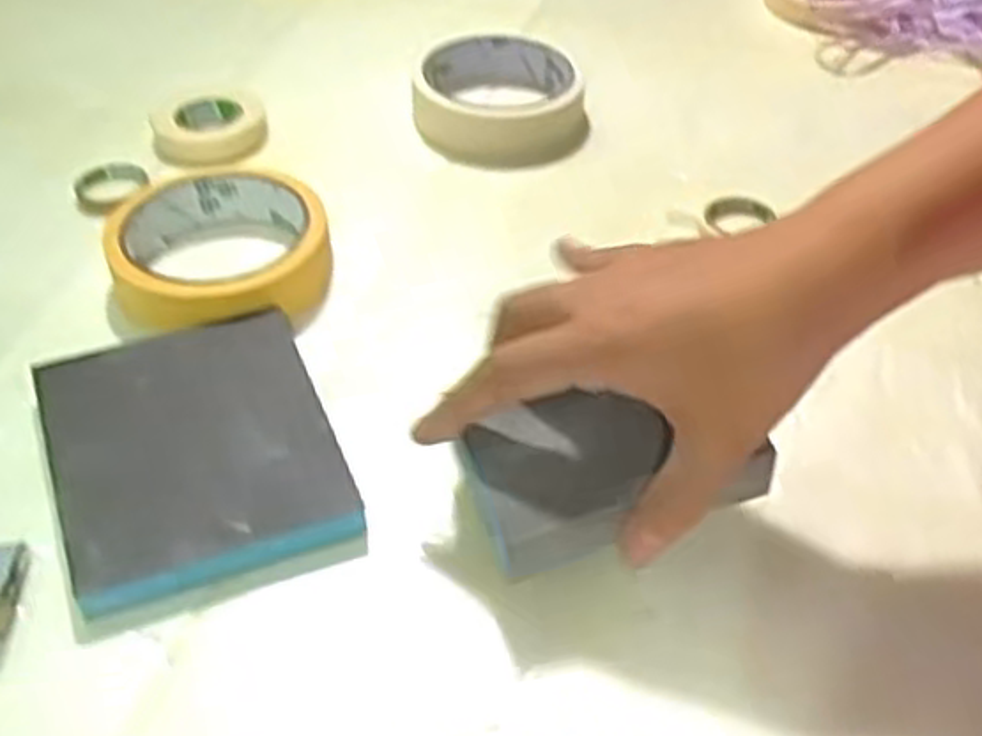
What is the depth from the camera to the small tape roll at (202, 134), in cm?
58.6
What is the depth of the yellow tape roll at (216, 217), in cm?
49.9
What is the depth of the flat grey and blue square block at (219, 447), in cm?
42.7
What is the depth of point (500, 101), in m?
0.59
